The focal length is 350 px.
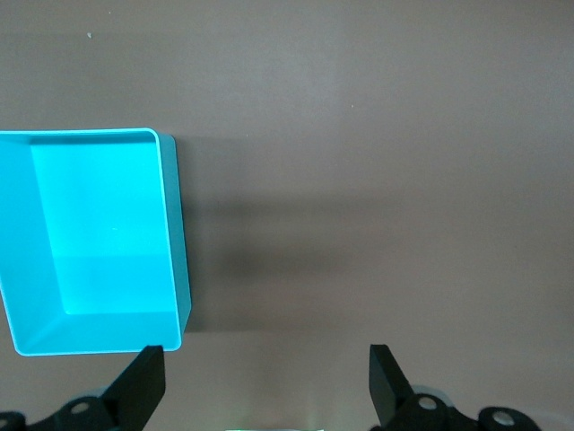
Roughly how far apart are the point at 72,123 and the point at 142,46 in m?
0.16

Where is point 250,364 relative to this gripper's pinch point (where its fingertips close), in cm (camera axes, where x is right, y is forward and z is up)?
(-6.2, 47.3, -20.4)

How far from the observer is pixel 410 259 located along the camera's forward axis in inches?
23.32

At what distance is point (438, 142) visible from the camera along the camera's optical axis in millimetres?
542

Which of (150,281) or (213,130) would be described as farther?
(150,281)

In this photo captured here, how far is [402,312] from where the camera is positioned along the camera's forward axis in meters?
0.62

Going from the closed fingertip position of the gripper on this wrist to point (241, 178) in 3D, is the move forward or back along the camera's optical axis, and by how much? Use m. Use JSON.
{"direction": "forward", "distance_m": 0.384}

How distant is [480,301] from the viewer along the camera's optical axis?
2.026 ft

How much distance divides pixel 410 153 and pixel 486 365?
1.430 ft

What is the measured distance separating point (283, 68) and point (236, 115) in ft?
0.32

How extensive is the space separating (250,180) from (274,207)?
0.190 ft

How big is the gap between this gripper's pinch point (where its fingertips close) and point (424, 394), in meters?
0.08

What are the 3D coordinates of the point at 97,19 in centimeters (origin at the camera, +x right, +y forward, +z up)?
(-27.1, 48.4, 28.1)

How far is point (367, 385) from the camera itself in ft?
2.15

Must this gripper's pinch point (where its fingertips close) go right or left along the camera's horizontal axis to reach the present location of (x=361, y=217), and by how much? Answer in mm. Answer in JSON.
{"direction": "right", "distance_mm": 129}

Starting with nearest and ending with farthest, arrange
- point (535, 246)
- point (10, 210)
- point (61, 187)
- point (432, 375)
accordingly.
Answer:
point (10, 210) → point (61, 187) → point (535, 246) → point (432, 375)

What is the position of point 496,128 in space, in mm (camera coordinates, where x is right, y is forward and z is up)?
(323, 540, 142)

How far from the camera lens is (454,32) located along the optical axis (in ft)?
1.65

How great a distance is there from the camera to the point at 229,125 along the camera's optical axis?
0.53 metres

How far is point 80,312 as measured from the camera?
598mm

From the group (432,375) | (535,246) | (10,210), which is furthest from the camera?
(432,375)

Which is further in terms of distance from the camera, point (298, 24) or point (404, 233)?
point (404, 233)

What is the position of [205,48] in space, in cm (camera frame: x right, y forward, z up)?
(-12.1, 49.8, 24.7)

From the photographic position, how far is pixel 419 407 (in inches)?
4.02

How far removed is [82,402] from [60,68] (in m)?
0.55
